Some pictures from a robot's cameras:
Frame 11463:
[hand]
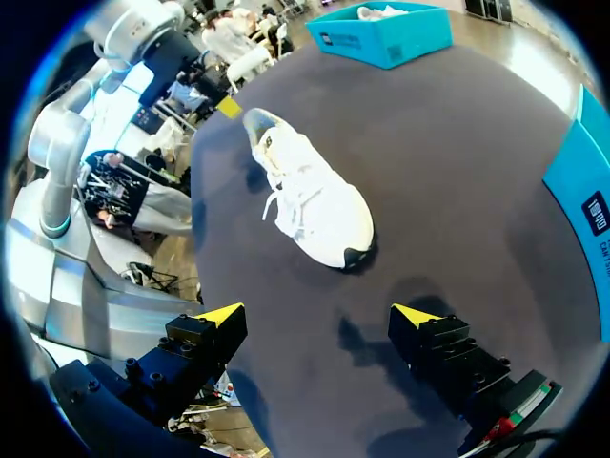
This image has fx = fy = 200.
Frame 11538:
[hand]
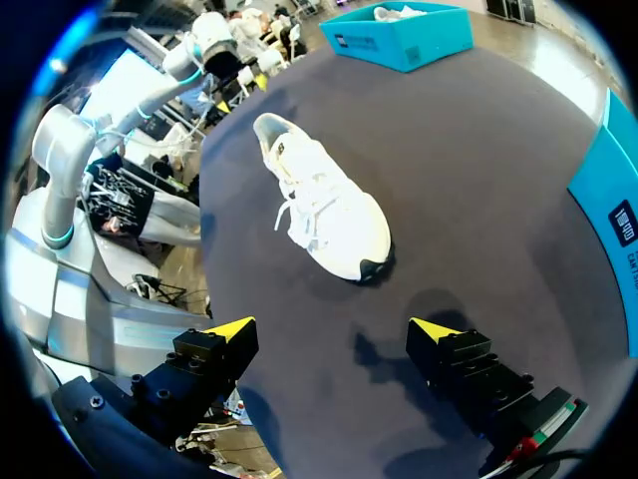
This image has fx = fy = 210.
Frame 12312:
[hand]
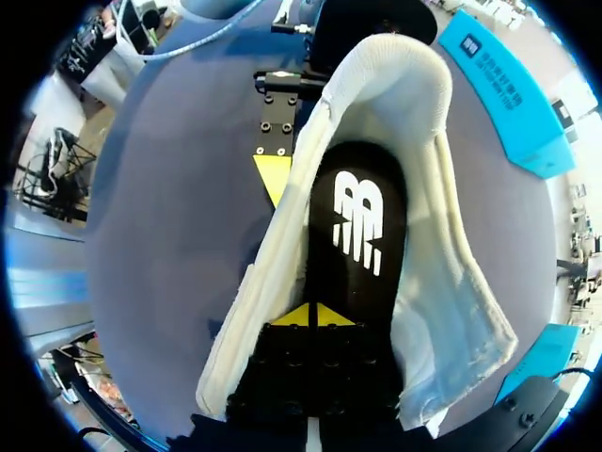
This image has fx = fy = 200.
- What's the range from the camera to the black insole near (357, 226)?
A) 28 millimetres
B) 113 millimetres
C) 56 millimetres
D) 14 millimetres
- B) 113 millimetres
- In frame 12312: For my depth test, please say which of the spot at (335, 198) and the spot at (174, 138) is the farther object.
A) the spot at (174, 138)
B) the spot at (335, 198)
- A) the spot at (174, 138)
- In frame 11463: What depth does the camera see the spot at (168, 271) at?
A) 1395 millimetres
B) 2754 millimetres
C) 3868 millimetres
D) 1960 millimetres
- D) 1960 millimetres
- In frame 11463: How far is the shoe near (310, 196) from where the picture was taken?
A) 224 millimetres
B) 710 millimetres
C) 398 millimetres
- A) 224 millimetres
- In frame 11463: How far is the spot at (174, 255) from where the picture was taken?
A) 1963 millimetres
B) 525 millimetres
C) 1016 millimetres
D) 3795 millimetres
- A) 1963 millimetres
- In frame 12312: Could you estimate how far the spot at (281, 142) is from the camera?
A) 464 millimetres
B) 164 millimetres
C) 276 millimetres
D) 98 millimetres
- D) 98 millimetres
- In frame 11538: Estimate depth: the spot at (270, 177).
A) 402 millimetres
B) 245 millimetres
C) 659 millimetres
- A) 402 millimetres
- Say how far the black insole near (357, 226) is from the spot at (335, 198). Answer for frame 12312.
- 21 millimetres.
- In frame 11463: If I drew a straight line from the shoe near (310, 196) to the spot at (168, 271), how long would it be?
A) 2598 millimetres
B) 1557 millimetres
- A) 2598 millimetres
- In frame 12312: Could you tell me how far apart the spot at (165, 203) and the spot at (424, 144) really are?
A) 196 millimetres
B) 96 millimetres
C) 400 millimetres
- A) 196 millimetres
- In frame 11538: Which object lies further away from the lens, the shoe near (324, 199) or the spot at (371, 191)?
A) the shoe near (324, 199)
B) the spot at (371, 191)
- B) the spot at (371, 191)
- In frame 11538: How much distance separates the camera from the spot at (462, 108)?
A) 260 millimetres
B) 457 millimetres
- A) 260 millimetres
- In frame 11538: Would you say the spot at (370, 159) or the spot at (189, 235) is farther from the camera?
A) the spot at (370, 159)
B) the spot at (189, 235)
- B) the spot at (189, 235)
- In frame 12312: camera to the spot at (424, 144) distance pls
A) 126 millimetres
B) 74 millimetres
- B) 74 millimetres
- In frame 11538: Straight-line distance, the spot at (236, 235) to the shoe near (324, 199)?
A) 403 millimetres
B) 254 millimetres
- B) 254 millimetres
